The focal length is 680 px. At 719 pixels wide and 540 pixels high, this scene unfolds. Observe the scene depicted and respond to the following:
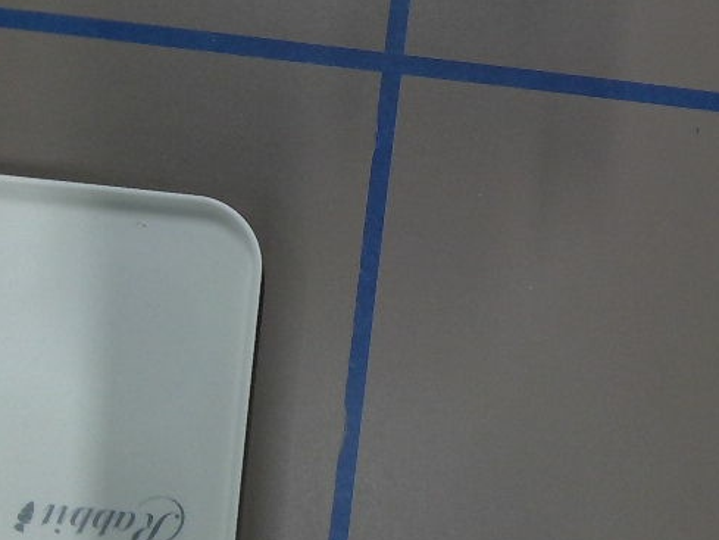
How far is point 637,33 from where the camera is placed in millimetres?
350

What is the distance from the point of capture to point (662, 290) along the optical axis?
35.5 centimetres

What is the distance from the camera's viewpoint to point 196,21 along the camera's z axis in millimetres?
357

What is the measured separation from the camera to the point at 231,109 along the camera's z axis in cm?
35.8

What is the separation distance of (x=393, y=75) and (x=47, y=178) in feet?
0.616

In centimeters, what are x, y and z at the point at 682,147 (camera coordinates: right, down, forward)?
(17.2, -6.5, 35.2)

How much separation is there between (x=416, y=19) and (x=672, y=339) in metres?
0.217

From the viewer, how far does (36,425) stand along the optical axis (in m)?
0.364

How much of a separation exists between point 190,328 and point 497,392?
0.166m

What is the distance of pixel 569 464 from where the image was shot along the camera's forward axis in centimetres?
36.1

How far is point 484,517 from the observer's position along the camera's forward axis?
36.3 cm

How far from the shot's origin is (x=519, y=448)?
361 mm

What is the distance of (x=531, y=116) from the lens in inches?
13.92

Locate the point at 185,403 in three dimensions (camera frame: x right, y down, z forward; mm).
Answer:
(-91, 70, 362)

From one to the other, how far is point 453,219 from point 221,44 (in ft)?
0.496

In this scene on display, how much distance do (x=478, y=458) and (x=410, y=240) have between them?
0.123 meters

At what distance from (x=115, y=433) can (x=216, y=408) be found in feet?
0.180

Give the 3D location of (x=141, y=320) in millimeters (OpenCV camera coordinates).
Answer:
(-113, 26, 361)
